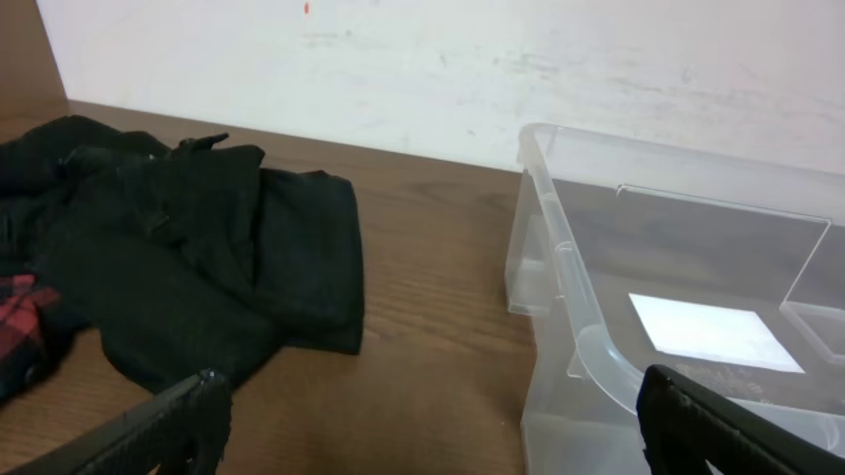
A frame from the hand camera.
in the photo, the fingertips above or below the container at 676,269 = below
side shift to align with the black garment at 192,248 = left: 6 inches
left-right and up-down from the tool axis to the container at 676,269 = right: 9 inches, down: 5 inches
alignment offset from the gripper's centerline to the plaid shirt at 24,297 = left: 9 inches, down: 3 inches
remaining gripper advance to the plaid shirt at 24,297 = 6 inches
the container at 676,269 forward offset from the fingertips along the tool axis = 11 inches
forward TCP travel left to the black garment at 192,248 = 7 inches
